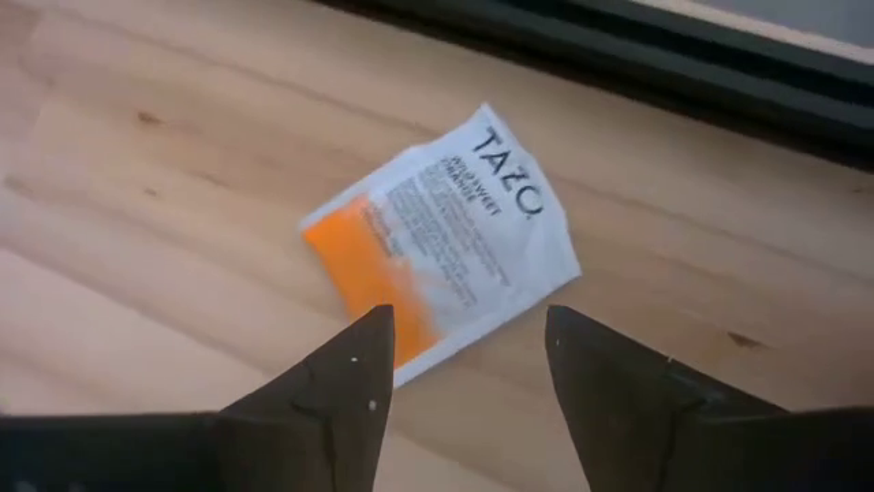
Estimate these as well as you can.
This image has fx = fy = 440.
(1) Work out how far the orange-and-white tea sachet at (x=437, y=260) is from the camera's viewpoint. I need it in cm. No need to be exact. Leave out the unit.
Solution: 15
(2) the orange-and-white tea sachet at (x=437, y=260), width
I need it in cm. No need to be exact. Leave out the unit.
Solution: 8
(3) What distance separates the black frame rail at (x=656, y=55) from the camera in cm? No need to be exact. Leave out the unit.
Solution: 14
